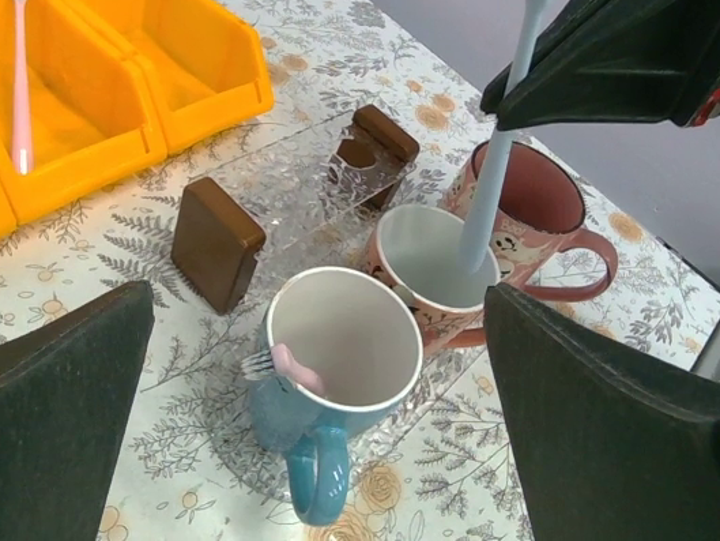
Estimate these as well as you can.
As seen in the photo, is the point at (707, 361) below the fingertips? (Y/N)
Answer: Y.
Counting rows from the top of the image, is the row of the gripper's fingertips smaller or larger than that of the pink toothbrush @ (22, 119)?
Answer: The row number is larger for the gripper's fingertips.
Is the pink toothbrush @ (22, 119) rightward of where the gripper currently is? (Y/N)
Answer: N
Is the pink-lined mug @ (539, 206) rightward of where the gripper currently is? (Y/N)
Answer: Y
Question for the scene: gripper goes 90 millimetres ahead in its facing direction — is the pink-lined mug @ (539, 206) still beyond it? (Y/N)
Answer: Y
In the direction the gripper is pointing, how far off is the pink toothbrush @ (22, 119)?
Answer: 0.237 metres more.
